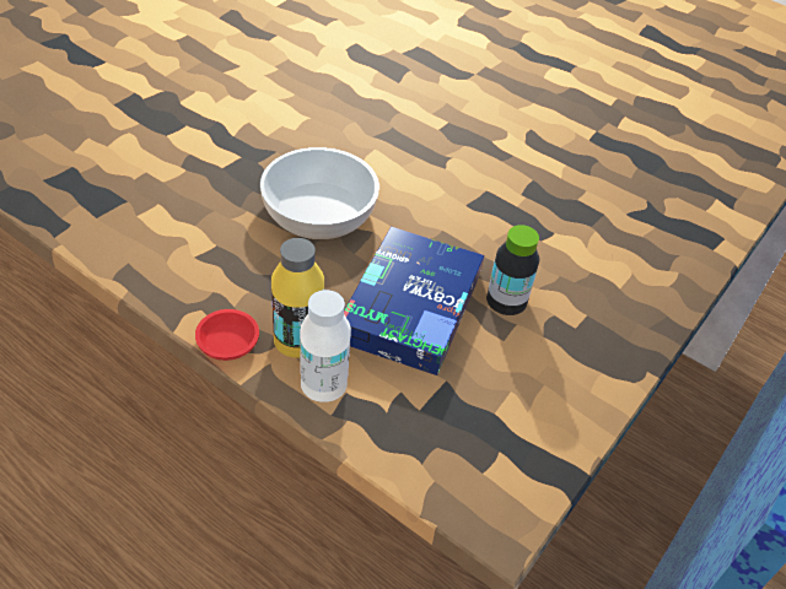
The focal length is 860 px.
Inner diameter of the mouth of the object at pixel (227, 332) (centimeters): 5
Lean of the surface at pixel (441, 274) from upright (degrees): 90
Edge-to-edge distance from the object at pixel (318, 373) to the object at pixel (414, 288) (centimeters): 3
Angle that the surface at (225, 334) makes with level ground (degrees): 0
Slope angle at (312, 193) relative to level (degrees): 0
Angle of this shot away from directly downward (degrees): 43
